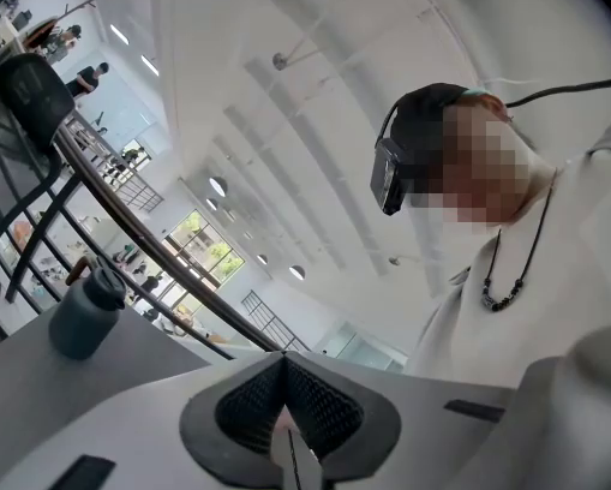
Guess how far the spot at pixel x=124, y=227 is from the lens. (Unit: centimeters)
52.3 centimeters.
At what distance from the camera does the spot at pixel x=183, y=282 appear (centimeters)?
66.2 centimeters.
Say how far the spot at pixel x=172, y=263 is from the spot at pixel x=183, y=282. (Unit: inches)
3.7 inches.
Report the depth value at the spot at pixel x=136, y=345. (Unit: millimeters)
377 millimeters.
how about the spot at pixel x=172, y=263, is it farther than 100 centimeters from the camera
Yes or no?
No.
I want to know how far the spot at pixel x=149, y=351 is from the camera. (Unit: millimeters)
411 millimeters.
